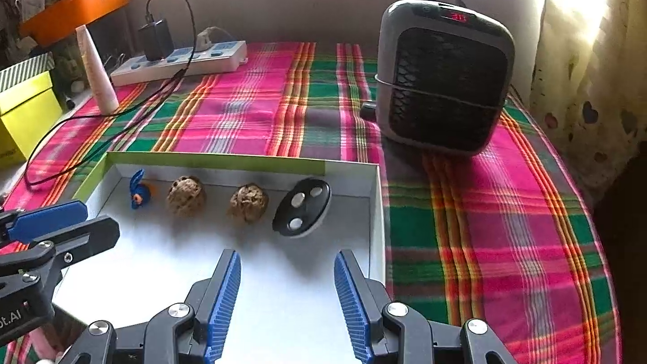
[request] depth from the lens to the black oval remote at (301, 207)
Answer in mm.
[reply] Roughly 180 millimeters.
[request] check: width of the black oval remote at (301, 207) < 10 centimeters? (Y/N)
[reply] Y.
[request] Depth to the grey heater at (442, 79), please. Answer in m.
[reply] Roughly 0.177 meters.
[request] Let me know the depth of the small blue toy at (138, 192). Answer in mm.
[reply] Roughly 208 millimeters.
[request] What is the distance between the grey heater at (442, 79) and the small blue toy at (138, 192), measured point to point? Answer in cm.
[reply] Roughly 26.1 centimeters.
